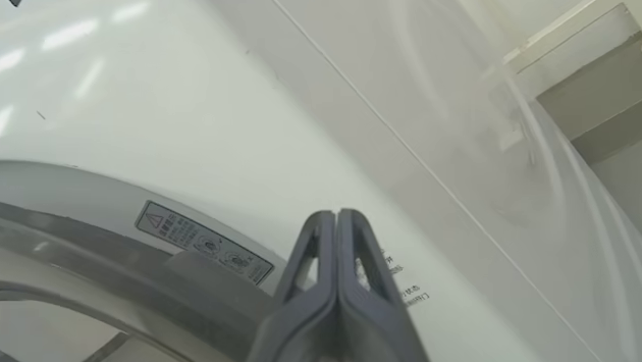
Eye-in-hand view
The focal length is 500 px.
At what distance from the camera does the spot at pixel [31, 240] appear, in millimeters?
192 mm

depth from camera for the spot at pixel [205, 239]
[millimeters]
239 mm

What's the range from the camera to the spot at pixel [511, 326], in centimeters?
22.5 cm

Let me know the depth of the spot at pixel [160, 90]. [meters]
0.198 m

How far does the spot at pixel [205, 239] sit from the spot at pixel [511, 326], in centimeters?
14.4 cm

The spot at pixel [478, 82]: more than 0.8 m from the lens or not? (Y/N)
N

